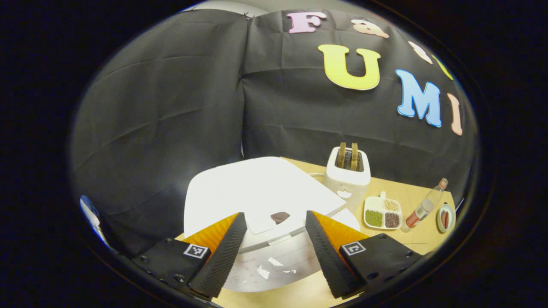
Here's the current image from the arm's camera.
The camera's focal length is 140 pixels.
Of the point at (335, 230) and the point at (232, 73), the one with the larger depth is the point at (232, 73).
The depth at the point at (331, 126) is 640 millimeters.
The estimated depth of the point at (237, 60) from the camera is 693 millimeters.
From the look of it, the point at (195, 234) is 86 millimeters from the camera.
The depth at the point at (274, 122) is 782 millimeters.
Looking through the camera, the point at (261, 105) is about 775 millimeters away.
